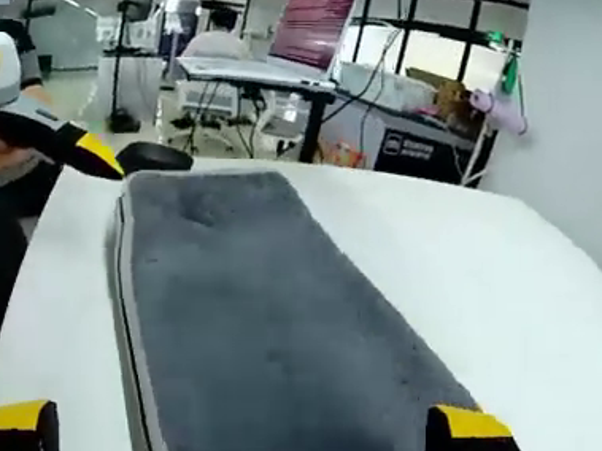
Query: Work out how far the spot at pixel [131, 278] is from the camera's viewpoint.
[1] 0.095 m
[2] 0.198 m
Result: [2] 0.198 m
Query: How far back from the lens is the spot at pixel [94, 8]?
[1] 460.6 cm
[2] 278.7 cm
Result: [1] 460.6 cm
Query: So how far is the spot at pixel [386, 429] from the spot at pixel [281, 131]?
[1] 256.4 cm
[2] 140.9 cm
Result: [1] 256.4 cm
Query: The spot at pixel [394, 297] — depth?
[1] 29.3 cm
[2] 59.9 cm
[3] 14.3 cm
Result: [1] 29.3 cm
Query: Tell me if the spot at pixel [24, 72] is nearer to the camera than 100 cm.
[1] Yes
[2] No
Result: [1] Yes
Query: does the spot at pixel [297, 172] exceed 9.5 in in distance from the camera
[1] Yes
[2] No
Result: [1] Yes
